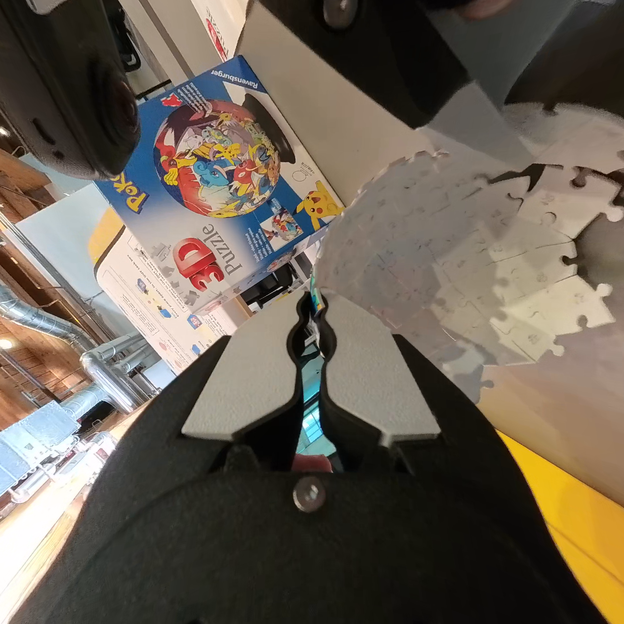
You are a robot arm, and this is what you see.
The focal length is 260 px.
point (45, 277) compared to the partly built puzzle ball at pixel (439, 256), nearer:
the partly built puzzle ball at pixel (439, 256)
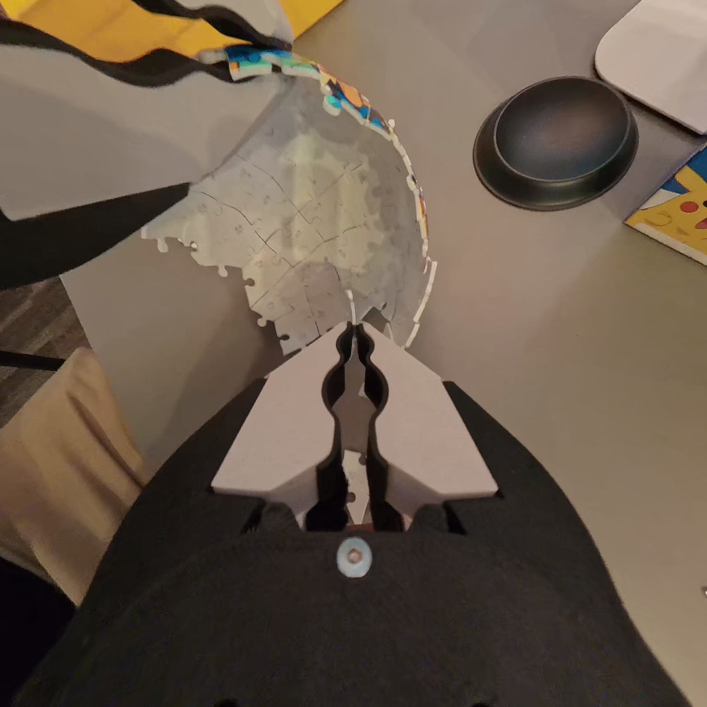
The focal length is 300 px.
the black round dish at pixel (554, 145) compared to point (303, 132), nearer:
point (303, 132)
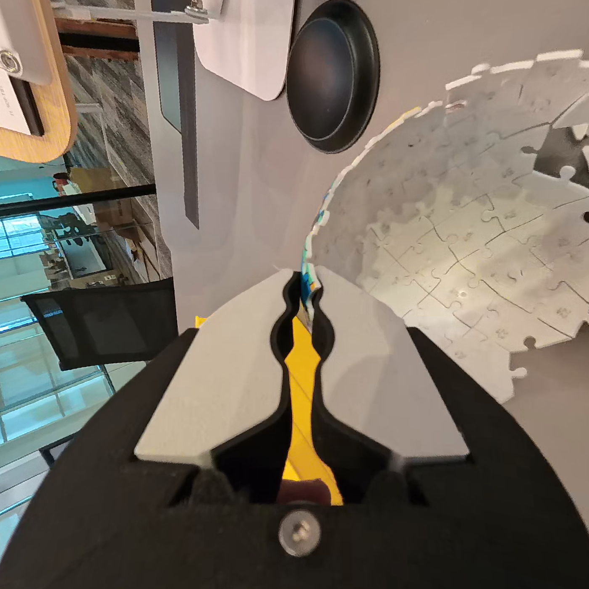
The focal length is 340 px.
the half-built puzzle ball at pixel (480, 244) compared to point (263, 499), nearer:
point (263, 499)
